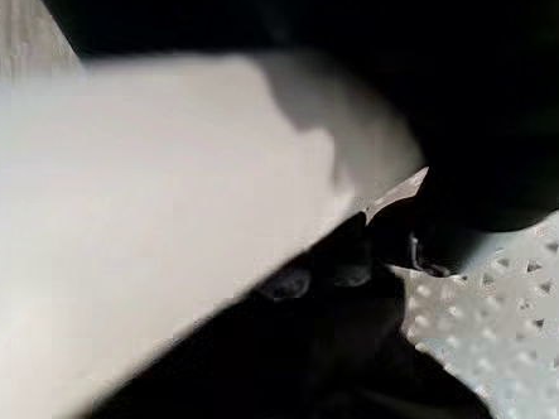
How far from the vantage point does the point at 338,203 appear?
74mm

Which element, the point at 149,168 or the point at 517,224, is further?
the point at 517,224

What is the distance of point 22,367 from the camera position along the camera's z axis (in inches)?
2.50

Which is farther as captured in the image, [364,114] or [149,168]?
[364,114]

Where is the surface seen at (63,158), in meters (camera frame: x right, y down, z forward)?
(-0.025, -0.006, 0.046)

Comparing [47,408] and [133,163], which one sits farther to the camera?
[47,408]

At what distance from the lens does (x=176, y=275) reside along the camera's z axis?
0.054m

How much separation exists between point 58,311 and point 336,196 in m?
0.048

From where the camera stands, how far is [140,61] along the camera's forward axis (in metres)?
0.096

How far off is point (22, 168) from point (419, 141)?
0.068 metres

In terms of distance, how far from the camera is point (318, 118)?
0.216ft

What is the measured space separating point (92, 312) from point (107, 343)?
10mm

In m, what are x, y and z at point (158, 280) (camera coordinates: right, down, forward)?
(-0.017, 0.010, 0.053)

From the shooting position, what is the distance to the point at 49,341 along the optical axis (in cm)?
6.5

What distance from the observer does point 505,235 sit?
88 mm

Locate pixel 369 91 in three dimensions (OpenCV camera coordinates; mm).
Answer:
(15, -20, 73)

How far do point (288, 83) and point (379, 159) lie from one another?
2.5 centimetres

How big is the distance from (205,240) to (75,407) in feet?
0.160

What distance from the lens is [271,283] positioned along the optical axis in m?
0.085

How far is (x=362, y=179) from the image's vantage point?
76 mm

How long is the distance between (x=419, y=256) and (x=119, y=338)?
82 millimetres
